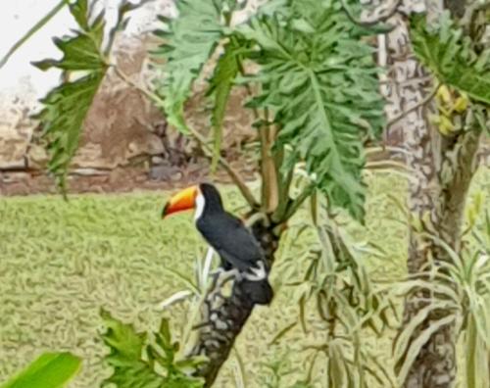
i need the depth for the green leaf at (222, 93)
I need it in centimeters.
405.4 centimeters, roughly.
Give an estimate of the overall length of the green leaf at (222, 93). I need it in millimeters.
Maybe 311 millimeters.
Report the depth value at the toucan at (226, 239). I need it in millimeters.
Estimated at 4584 millimeters.
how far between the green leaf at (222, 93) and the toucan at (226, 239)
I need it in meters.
Looks like 0.642 meters.
